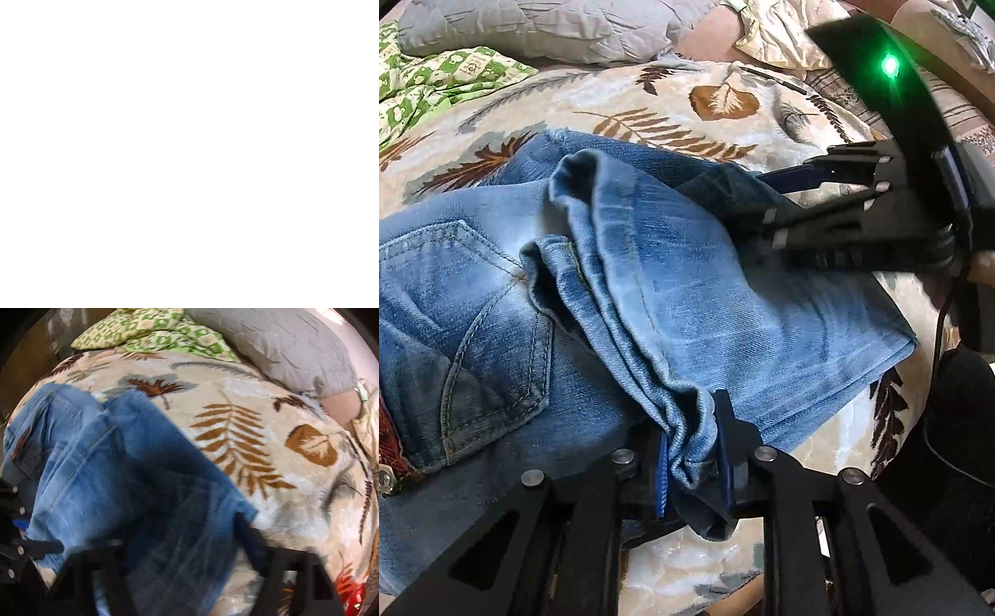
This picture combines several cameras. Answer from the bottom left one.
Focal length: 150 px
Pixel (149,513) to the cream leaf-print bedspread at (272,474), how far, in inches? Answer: 5.7
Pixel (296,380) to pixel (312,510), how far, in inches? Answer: 11.6
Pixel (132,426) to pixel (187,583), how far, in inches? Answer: 5.4
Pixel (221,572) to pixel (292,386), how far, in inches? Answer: 15.0
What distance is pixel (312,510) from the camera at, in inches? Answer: 4.4
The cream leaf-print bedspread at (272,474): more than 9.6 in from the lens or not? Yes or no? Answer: no
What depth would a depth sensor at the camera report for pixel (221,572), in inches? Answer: 3.5
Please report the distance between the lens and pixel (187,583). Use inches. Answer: 3.2
